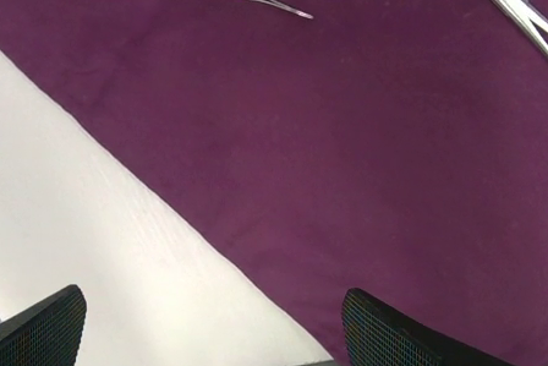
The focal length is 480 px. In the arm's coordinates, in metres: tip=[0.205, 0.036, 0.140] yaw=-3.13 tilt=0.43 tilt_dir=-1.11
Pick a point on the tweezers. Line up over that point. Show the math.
Tweezers: at (270, 0)
Where the gripper would land: (260, 164)
Offset right in the picture ≈ 0.001 m
Offset up in the picture ≈ 0.081 m
Picture right, in the arm's axes = (cos(yaw), sin(yaw)) = (cos(-3.13), sin(-3.13)) = (-1.000, -0.012)
Picture up, in the arm's axes = (-sin(yaw), cos(yaw)) = (0.012, -1.000)
Move = offset right × picture right + offset up × picture up = 0.001 × (-1.000, -0.012) + 0.081 × (0.012, -1.000) = (0.000, -0.081) m
New position = tip + move = (0.205, 0.036) + (0.000, -0.081) = (0.205, -0.045) m
Distance to move = √(0.000² + (-0.081)²) = 0.081 m
Lined up before the move (within 0.02 m)? 0.081 ≥ 0.02, so no
